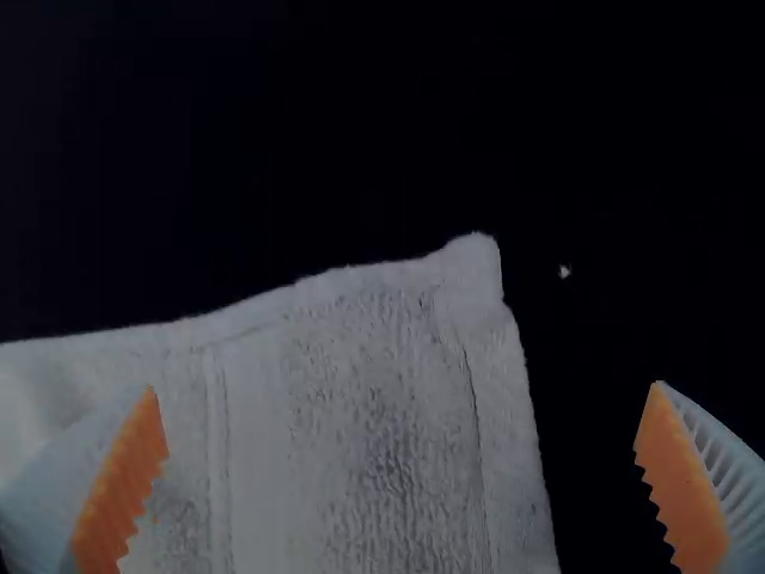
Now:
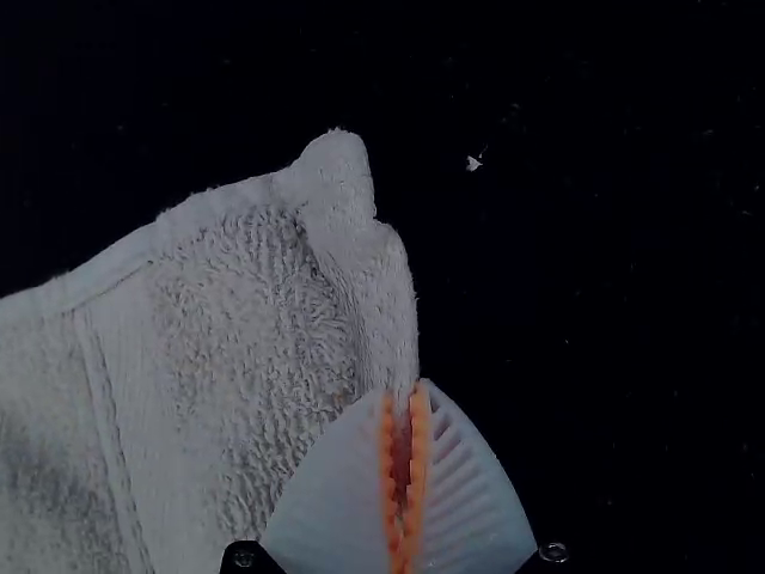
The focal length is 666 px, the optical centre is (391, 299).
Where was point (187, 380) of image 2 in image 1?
[305, 416]
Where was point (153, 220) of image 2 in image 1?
[292, 283]
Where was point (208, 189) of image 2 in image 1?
[348, 266]
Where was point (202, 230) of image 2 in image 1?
[340, 298]
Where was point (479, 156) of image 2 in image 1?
[569, 266]
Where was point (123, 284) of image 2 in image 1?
[257, 332]
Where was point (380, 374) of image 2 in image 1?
[475, 427]
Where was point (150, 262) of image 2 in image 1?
[285, 318]
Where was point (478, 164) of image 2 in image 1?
[568, 273]
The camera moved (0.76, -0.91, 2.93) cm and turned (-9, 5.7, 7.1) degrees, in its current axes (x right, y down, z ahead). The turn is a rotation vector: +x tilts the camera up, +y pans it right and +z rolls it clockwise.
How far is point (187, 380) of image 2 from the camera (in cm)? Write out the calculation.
Same point in image 1: (305, 416)
Lens distortion: too large to triangulate
Depth ~ 13.1 cm
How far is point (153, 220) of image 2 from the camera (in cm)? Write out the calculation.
Same point in image 1: (292, 283)
Lens distortion: too large to triangulate
Depth ~ 13.2 cm
